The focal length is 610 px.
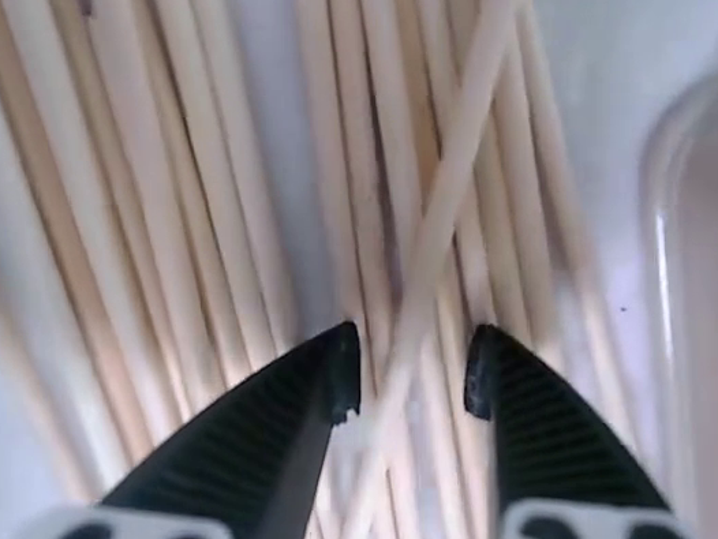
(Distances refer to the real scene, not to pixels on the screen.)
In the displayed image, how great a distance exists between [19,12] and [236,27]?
34 millimetres

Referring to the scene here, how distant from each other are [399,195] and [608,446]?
5.8 centimetres

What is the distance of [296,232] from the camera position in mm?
126

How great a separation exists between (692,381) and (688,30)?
78 mm

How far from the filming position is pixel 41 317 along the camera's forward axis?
0.12 meters

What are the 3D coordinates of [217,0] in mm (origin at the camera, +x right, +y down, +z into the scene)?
(-25, -47, 108)

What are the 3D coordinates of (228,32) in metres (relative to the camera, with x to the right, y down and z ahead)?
(-0.023, -0.042, 0.110)

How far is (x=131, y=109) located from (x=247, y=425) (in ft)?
0.19

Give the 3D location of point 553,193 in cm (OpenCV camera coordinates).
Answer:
(3.9, -1.5, 12.2)

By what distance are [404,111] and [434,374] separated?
0.180 feet

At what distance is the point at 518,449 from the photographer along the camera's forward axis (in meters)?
0.09

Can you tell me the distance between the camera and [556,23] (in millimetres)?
111

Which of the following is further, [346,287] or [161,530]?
[346,287]

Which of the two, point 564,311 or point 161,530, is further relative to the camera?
point 564,311

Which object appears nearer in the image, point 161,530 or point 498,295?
point 161,530

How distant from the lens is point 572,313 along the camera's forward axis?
0.442 ft

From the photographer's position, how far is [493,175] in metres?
0.12

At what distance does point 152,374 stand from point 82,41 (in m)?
0.07

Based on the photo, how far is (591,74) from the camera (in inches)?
4.53

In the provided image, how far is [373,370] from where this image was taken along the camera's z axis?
0.436 ft

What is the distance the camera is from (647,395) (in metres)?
0.14
